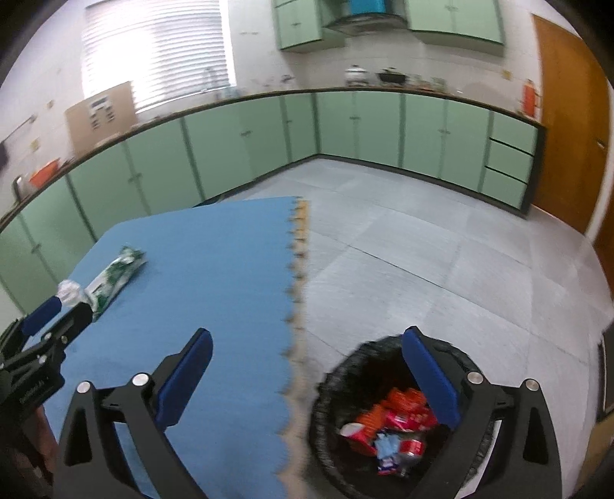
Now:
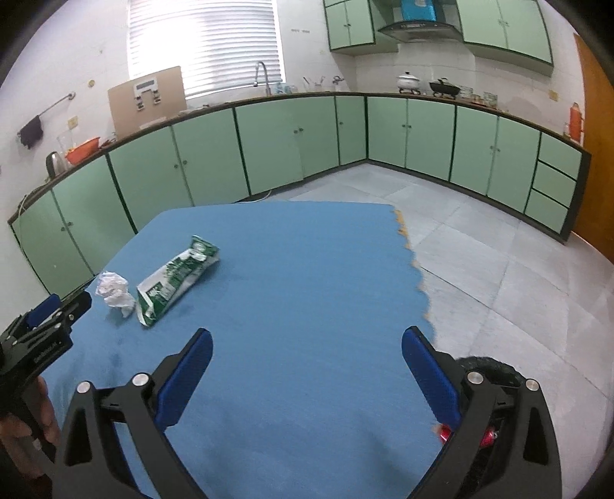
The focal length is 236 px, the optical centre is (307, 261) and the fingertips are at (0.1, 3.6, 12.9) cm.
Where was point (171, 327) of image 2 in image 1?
[111, 319]
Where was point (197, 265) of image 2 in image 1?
[127, 267]
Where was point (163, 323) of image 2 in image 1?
[104, 316]
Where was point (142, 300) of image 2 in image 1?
[89, 299]
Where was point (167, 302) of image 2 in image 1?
[106, 299]
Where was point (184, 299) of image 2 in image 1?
[119, 295]
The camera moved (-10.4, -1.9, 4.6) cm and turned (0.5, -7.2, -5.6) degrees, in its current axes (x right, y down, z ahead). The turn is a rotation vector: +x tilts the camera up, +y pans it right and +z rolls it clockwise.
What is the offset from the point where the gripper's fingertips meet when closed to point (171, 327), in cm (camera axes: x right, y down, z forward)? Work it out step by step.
Same point in image 1: (111, 319)
Lens distortion: significant, but it mostly cancels in the depth
Corrected for the turn = (111, 319) rotated by (-0.5, 7.2, 5.6) degrees = (152, 300)
Shift in y = 300 - 327 = -27 px
Pixels from centre = 300 - 261 = 39 px
Depth = (focal length * move down - pixels from centre * move ahead) / shift = (236 * (-1.9) - 39 * 4.6) / (-27) = (-448.4 - 179.4) / (-27) = -627.8 / (-27) = 23.3 cm
Right of the camera: about -15.8 cm
Down from the camera: about 7.7 cm
From the fingertips = (right, down, depth) - fingertips = (-15.8, 7.7, 23.3) - (0.1, 3.6, 12.9) = (-15.9, 4.1, 10.4) cm
Between the fingers? no
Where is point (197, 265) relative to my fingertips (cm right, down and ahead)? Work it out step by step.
Same point in image 1: (127, 267)
Lens distortion: too large to triangulate
Estimated depth: about 27.6 cm
Right of the camera: about -13.9 cm
Down from the camera: about 0.6 cm
From the fingertips = (right, down, depth) - fingertips = (-13.9, 0.6, 27.6) - (0.1, 3.6, 12.9) = (-14.0, -3.0, 14.7) cm
Between the fingers? no
